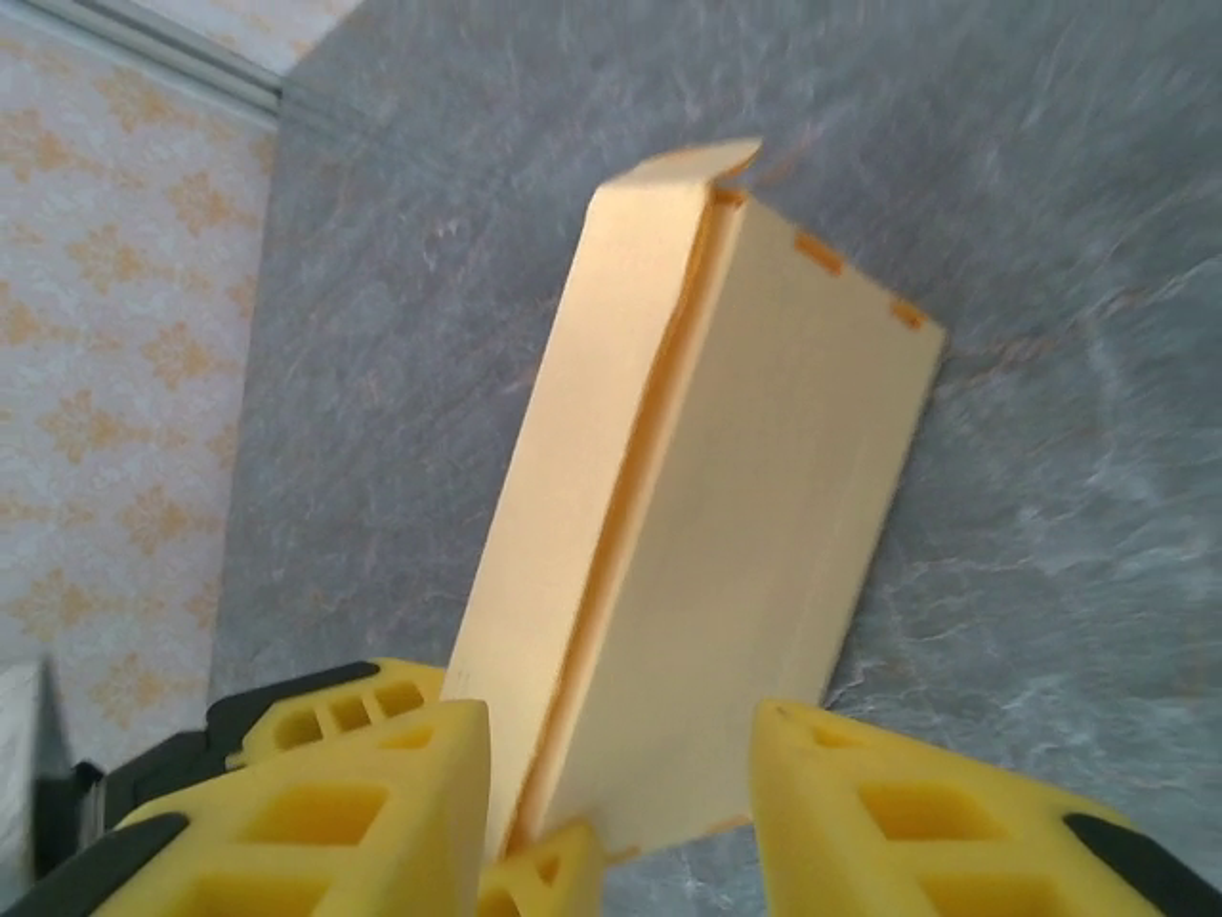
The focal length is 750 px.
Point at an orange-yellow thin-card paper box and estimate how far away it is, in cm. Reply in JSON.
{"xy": [732, 386], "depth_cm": 15.0}
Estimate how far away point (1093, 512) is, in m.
0.183
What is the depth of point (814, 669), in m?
0.209
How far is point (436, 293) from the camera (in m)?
0.414
